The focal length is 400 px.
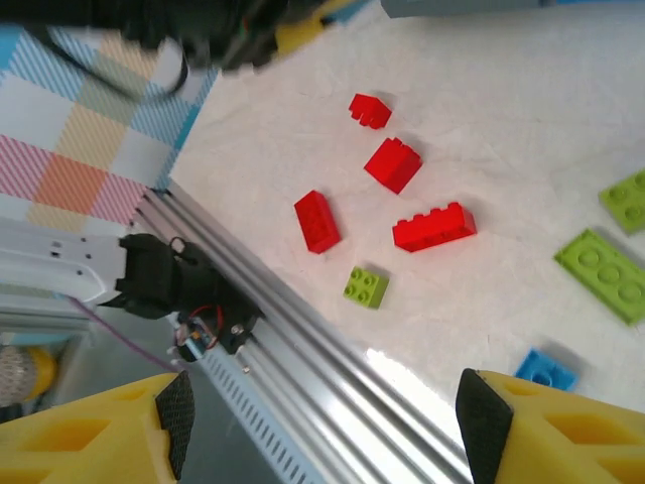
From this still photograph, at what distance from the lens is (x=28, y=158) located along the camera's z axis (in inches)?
23.60

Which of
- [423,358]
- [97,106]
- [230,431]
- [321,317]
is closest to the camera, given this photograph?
[423,358]

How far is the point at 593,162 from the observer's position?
295mm

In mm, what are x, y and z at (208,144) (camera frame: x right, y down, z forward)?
(-178, -161, 643)

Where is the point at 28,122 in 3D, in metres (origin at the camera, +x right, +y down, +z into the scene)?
(-0.428, -0.179, 0.581)

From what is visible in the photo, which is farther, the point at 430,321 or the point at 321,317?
the point at 321,317

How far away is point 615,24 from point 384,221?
9.43 inches

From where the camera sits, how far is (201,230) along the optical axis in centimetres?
60.2

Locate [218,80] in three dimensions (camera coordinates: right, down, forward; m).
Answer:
(-0.169, -0.278, 0.671)

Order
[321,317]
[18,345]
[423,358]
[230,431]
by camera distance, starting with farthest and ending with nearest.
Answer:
[18,345] → [230,431] → [321,317] → [423,358]

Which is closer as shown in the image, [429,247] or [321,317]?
[429,247]

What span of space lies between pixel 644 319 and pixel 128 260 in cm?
45.1

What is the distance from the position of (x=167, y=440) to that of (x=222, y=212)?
0.516 metres

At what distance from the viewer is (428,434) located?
326 millimetres

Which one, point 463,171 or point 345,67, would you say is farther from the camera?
point 345,67

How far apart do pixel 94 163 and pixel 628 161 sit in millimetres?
716

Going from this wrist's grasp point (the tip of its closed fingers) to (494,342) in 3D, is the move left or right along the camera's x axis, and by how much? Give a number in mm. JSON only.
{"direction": "right", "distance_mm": 137}

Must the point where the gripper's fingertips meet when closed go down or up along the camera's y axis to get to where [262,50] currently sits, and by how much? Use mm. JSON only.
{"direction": "up", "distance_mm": 135}

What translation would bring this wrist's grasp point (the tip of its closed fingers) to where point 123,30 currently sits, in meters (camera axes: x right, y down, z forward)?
(-0.080, -0.120, 0.065)

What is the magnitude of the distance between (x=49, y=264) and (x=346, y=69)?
391 mm

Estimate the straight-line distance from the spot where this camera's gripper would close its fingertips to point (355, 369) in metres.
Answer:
0.304

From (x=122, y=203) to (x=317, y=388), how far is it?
21.01 inches

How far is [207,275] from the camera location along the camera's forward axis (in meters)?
0.509

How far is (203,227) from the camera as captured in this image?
0.599 meters

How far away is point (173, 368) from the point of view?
562 mm

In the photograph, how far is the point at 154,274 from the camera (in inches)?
17.36

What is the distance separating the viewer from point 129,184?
72.1 centimetres
